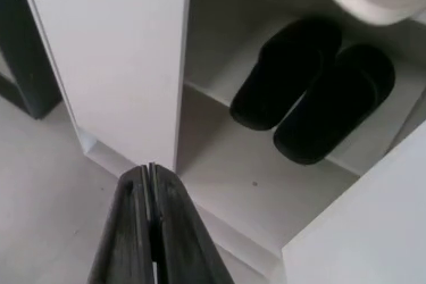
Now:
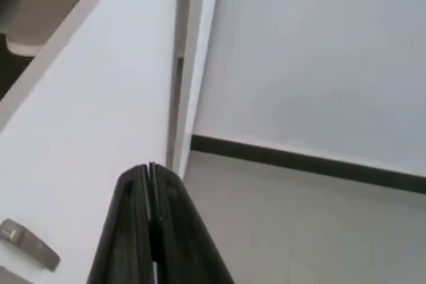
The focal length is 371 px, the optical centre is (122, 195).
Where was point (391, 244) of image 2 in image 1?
out of view
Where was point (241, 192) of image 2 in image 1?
hidden
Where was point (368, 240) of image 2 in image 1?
out of view
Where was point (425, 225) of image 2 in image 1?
out of view
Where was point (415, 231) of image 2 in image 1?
out of view
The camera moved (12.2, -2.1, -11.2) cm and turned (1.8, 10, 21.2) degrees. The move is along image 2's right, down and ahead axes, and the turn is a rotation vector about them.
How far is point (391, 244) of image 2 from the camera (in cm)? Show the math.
Same point in image 1: out of view, so can't triangulate
Depth by eye ≈ 95.4 cm
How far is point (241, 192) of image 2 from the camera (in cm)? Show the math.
Same point in image 1: hidden, so can't triangulate
Depth by eye ≈ 105.1 cm
